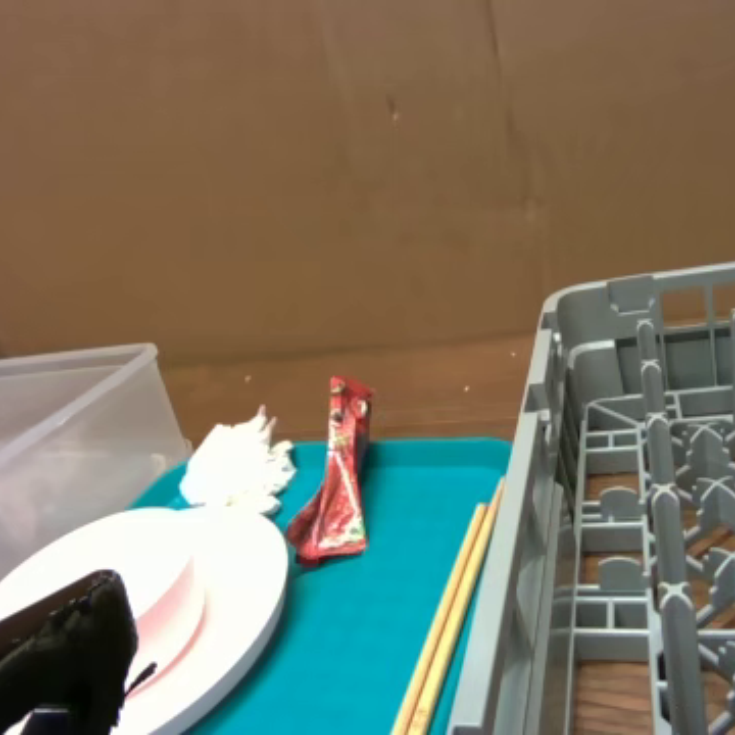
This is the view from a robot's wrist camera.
<question>the 3d offset from hand to the teal plastic tray located at (325, 682) in hand frame
Answer in a sentence.</question>
<answer>In the tool frame, the teal plastic tray located at (325, 682) is offset from the fingertips by 0.059 metres to the left, 0.202 metres down and 0.155 metres forward.</answer>
<question>Which of the red wrapper located at (325, 529) and the white tissue located at (239, 472) has the smaller distance to the fingertips? Answer in a sentence.</question>
<answer>Comparing the red wrapper located at (325, 529) with the white tissue located at (239, 472), the fingertips are nearer to the red wrapper.</answer>
